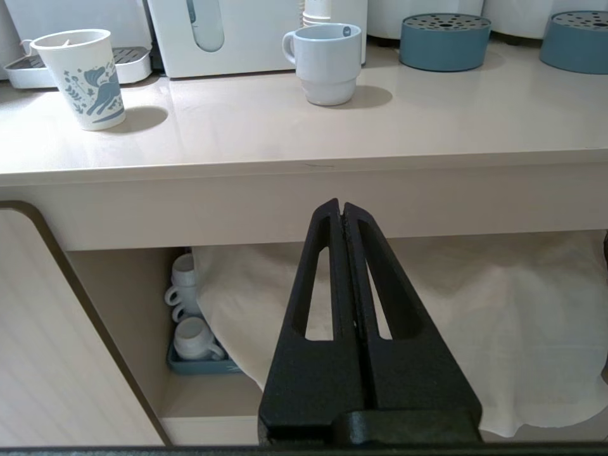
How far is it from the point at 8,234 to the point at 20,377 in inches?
11.18

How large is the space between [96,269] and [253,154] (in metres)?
0.284

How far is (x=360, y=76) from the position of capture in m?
0.556

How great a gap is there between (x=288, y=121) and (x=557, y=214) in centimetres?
30.1

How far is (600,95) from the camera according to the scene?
0.476 metres

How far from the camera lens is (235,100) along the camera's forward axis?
50.8 cm

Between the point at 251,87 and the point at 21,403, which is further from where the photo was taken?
the point at 21,403

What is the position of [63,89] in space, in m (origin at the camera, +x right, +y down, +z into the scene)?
(-0.247, -0.143, 0.426)

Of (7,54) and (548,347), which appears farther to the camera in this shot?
(548,347)

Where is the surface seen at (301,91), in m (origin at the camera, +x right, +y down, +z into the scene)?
(-0.003, -0.172, 0.522)

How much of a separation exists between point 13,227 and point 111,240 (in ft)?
0.308

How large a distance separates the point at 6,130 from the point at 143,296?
0.307 m

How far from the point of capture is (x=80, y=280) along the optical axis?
19.50 inches

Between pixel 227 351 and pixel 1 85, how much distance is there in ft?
1.716

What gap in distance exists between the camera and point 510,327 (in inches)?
25.99

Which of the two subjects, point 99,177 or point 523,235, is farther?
point 523,235

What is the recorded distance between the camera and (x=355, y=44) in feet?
1.458

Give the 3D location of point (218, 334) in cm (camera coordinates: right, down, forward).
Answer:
(-14.4, 17.9, 69.3)

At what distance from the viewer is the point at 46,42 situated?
0.430m

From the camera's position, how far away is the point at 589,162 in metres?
0.389

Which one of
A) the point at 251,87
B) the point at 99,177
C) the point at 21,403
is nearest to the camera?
the point at 99,177

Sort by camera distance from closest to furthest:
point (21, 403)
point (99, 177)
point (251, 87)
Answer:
1. point (99, 177)
2. point (251, 87)
3. point (21, 403)

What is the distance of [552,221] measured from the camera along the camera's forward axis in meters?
0.437
